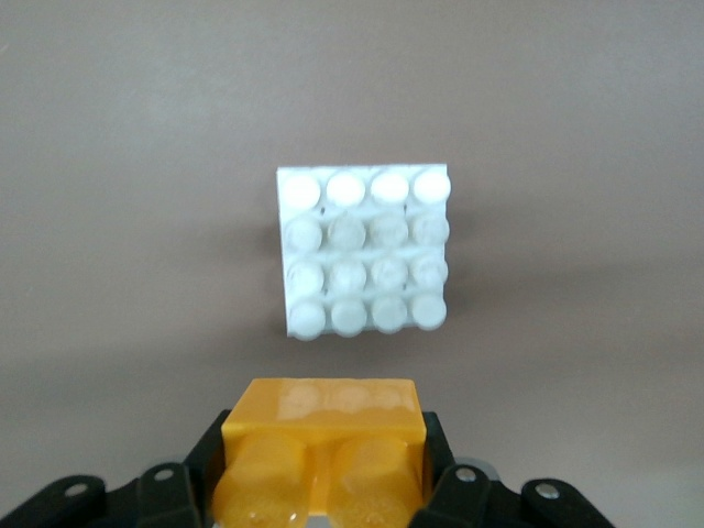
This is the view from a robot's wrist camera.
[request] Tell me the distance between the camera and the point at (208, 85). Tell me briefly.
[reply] The depth at the point at (208, 85) is 0.290m.
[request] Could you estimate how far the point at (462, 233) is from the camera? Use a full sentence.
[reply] In camera coordinates, the point at (462, 233) has a depth of 0.347m.
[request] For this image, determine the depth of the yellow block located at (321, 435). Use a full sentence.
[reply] Seen from the camera, the yellow block located at (321, 435) lies at a depth of 0.125m.
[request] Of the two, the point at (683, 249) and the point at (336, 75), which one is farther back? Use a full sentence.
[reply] Comparing the point at (683, 249) with the point at (336, 75), the object at greater depth is the point at (683, 249).
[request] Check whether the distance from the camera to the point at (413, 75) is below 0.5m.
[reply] yes
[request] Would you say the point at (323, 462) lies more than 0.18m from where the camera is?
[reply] no
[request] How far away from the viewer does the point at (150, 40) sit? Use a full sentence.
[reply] In this image, the depth of the point at (150, 40) is roughly 0.278m.
